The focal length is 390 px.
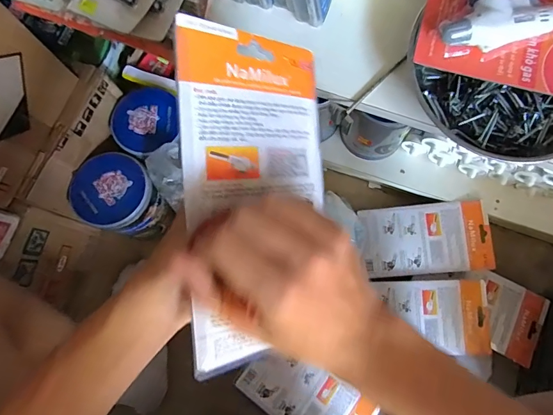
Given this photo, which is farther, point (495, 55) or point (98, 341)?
point (495, 55)

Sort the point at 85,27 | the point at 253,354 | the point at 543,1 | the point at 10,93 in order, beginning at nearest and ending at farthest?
the point at 253,354, the point at 543,1, the point at 85,27, the point at 10,93

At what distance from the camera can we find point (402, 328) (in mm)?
247

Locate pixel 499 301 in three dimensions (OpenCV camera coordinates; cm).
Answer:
(38.2, 16.0, 64.0)

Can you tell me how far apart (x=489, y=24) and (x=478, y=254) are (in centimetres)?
42.8

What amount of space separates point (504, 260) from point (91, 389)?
68.8 centimetres

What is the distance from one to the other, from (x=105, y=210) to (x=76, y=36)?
0.958 feet

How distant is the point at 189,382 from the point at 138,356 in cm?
46.7

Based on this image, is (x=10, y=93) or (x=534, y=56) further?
(x=10, y=93)

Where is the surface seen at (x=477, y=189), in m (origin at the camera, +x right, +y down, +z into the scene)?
(0.355, -0.033, 0.650)

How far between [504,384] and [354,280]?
0.626 meters

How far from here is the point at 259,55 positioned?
0.914 ft

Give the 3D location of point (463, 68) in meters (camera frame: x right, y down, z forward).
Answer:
(0.181, -0.134, 0.351)

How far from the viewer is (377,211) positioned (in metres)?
0.689

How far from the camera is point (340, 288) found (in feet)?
0.726

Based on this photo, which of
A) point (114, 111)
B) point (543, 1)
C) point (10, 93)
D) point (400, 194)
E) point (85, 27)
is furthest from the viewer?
point (400, 194)

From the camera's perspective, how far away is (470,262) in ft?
2.100

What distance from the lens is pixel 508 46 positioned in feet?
1.131

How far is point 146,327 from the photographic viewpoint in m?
0.260

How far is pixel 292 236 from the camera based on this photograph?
0.213 meters

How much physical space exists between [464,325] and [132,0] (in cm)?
64.2

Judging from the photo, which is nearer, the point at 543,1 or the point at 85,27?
the point at 543,1

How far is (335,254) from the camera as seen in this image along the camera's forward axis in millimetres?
217
